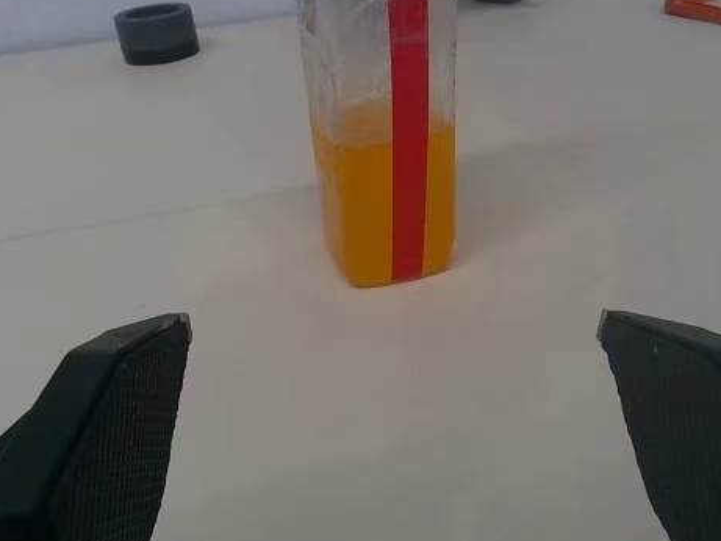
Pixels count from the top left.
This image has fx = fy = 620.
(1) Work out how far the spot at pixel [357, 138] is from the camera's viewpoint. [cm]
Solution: 19.1
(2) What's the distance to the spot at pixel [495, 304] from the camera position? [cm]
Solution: 21.1
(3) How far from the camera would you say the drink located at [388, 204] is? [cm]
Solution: 20.4
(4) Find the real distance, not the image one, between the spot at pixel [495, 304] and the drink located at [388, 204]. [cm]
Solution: 5.0
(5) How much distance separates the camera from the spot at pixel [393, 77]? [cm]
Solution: 18.4
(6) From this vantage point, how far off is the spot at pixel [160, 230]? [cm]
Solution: 26.6
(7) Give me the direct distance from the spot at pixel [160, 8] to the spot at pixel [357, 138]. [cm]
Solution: 40.2
